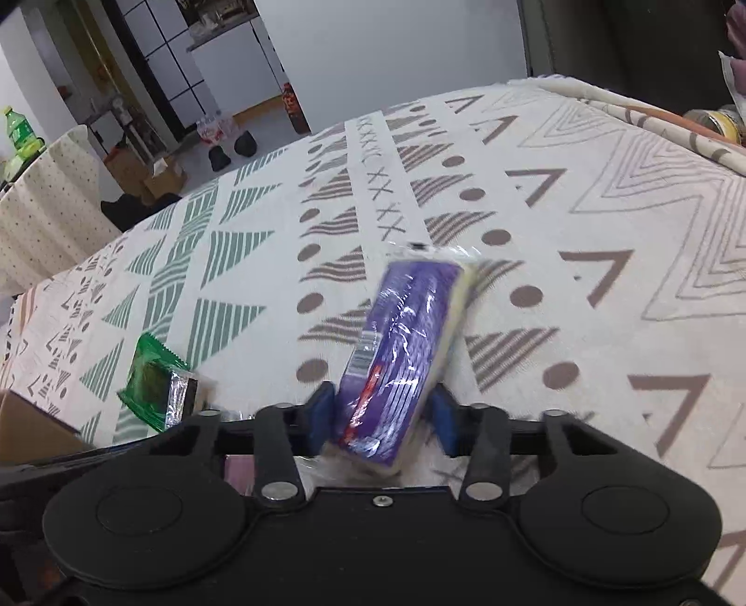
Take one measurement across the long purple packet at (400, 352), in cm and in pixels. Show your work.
Actual size ≈ 3.7 cm
Endpoints: (359, 336), (442, 368)
Size in the image = √((442 - 359)² + (368 - 336)²) = 89 px
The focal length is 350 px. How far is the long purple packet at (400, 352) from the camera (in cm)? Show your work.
Distance from the camera = focal length · actual size / size in the image = 350 · 3.7 / 89 = 14.6 cm
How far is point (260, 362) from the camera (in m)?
0.200
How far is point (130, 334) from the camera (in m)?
0.275
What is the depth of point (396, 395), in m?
0.127
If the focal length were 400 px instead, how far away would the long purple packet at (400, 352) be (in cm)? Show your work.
Distance from the camera = focal length · actual size / size in the image = 400 · 3.7 / 89 = 16.6 cm
